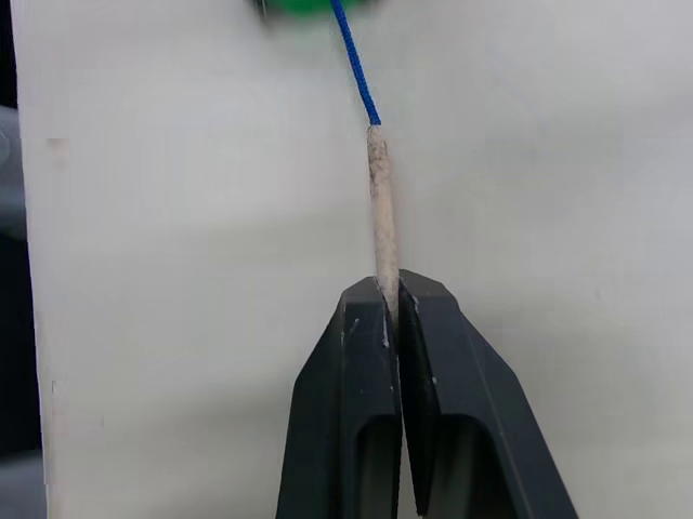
the camera and the spot at pixel x=69, y=301 more than 26 cm apart? Reply YES or NO.
Answer:
NO.
Check if the spot at pixel x=428, y=498 is closer to camera than the spot at pixel x=55, y=319. Reply YES or NO.
Answer:
YES.
How far away does the spot at pixel x=72, y=448 sit from the point where this was shot?
Answer:
It's 9.8 cm away.
As seen in the photo, which lies farther from the camera: the spot at pixel x=74, y=329 or the spot at pixel x=230, y=16?
Answer:
The spot at pixel x=230, y=16 is farther.
For the log: distance between the spot at pixel x=74, y=329 and the spot at pixel x=230, y=16?
Answer:
About 10.1 cm.
In this picture, how far from the camera is the spot at pixel x=76, y=158?
Answer:
The spot at pixel x=76, y=158 sits about 11.9 cm away.
